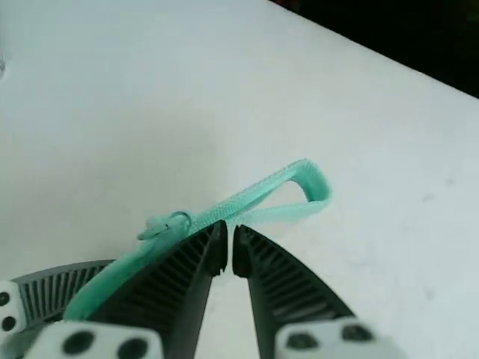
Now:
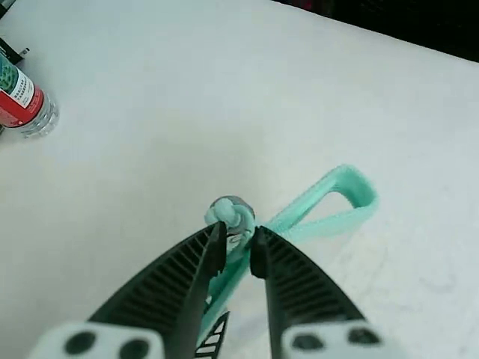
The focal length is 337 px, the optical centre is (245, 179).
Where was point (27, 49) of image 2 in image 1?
out of view
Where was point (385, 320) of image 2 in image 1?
hidden
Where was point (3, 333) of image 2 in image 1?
out of view
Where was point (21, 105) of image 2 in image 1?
out of view
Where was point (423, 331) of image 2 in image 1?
hidden
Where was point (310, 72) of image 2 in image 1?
[271, 61]
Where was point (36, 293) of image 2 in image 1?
out of view
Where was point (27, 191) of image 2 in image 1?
out of view
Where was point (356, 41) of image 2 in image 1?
[315, 38]
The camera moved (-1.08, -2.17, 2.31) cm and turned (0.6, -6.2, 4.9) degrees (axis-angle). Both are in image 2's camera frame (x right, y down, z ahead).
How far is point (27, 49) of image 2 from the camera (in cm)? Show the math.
Same point in image 1: out of view, so can't triangulate
Estimated depth ~ 44.8 cm
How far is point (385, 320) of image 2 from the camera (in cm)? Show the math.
Same point in image 1: hidden, so can't triangulate
Estimated depth ~ 30.4 cm
